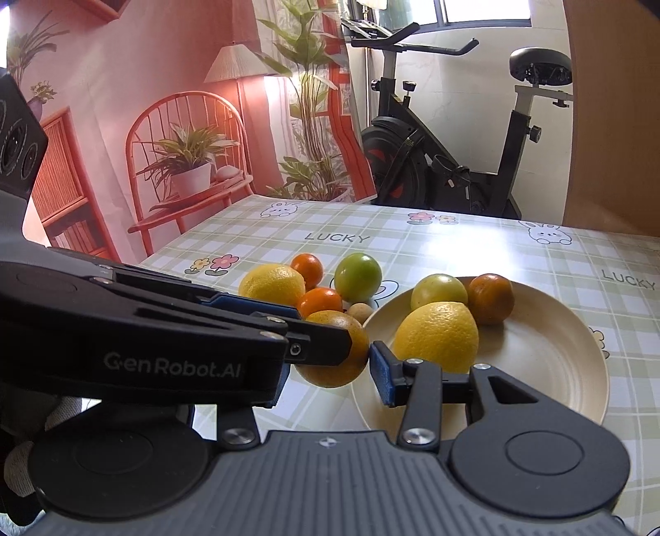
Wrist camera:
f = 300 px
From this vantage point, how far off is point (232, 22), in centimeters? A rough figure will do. Approximately 71 cm.
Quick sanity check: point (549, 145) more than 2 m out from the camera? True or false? False.
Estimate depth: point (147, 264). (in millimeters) 452 mm.
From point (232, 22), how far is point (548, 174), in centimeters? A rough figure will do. About 128 cm apart.
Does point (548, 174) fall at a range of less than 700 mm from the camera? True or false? False.
